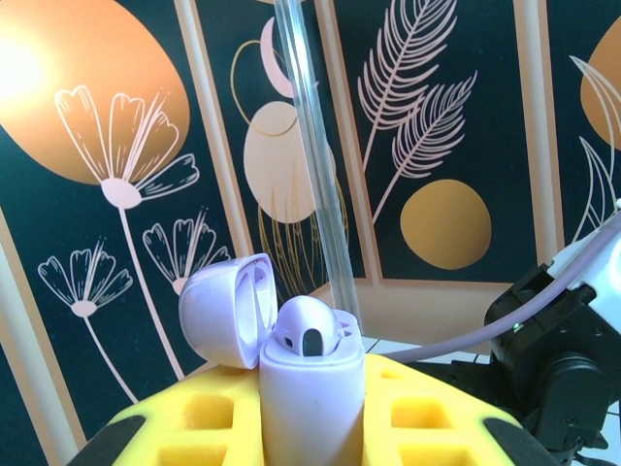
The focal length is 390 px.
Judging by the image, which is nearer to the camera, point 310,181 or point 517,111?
point 517,111

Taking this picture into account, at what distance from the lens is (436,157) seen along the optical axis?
0.72m

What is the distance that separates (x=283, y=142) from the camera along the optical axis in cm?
79.8

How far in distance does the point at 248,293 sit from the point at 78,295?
49.4cm

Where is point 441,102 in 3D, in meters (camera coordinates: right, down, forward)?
(0.239, -0.238, 0.684)

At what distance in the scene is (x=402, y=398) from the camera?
0.07 metres

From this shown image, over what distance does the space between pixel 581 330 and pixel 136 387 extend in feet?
1.77

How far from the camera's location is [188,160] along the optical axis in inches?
24.38

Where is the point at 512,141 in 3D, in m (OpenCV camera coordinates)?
(0.341, -0.157, 0.636)

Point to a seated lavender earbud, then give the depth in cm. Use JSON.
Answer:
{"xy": [309, 330], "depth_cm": 7.0}

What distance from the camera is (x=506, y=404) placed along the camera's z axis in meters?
0.24

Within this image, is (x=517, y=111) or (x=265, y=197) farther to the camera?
(x=265, y=197)

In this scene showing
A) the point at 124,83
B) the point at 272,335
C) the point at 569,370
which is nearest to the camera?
the point at 272,335

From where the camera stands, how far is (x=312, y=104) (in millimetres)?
825

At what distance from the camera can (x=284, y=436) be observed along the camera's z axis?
2.65 inches

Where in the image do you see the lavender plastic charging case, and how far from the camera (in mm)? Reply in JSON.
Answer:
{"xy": [310, 389], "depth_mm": 65}

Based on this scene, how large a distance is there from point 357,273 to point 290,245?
193 mm

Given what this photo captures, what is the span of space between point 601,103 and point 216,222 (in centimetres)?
61.7

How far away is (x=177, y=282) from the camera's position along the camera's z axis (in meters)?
0.59
